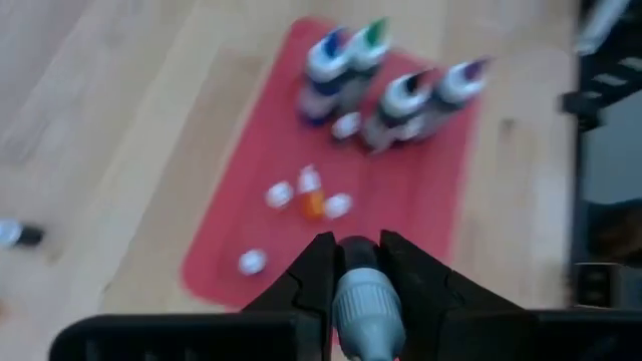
Euclidean point 229,234–the small grey-capped bottle @ 357,294:
24.3 cm.
estimated depth of the small grey-capped bottle @ 357,294:
7.3 cm.
camera depth of point 296,158:
32.9 cm.
lens-to-point 229,234 distance:
29.6 cm.
